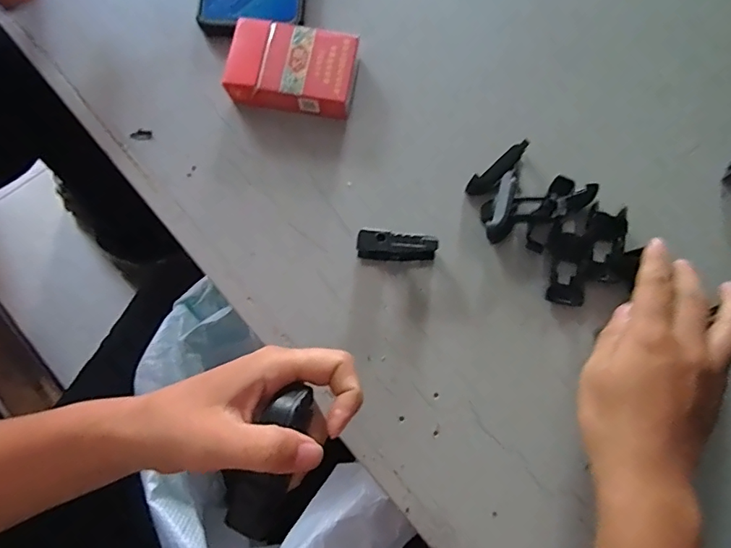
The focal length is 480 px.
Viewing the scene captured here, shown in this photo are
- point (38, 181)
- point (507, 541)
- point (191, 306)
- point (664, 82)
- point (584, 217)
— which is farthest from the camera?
point (38, 181)

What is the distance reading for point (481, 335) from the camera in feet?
1.034

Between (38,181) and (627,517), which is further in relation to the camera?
(38,181)

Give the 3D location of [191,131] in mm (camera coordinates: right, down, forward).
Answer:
(-124, -102, 354)

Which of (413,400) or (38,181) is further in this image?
(38,181)

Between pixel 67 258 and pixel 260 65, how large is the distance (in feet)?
2.414

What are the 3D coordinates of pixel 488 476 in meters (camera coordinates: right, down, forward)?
(0.077, 0.126, 0.297)

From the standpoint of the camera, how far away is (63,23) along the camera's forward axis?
39.0cm

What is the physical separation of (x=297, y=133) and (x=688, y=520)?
331 mm

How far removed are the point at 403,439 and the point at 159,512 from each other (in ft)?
0.581

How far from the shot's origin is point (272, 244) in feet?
1.100

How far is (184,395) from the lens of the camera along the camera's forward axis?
0.800 feet

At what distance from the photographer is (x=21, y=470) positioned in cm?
25.5

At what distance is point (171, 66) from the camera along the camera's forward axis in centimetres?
36.7

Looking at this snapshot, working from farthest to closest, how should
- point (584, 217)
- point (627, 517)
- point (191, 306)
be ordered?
point (191, 306)
point (584, 217)
point (627, 517)

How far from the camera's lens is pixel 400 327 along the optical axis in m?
0.320

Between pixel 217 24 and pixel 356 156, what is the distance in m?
0.147

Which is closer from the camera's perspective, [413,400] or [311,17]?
[413,400]

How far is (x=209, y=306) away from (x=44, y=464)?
0.771 feet

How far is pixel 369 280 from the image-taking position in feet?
1.078

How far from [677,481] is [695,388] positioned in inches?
1.96

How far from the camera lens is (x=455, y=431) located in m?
0.303

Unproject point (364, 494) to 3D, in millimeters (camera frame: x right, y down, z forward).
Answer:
(-1, 174, 382)
